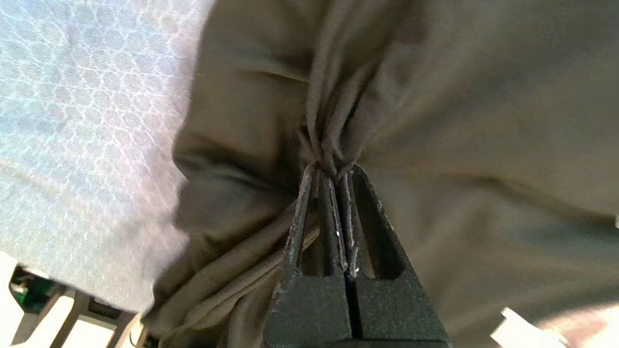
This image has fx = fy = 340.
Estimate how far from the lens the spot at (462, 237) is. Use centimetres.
About 15.7 centimetres.

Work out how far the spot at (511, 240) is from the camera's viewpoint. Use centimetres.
The depth is 15.5 centimetres.

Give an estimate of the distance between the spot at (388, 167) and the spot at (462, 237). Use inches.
Roughly 2.1 inches.

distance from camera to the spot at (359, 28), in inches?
Around 4.4 inches.

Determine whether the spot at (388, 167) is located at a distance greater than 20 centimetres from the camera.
No

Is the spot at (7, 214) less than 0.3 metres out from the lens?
Yes

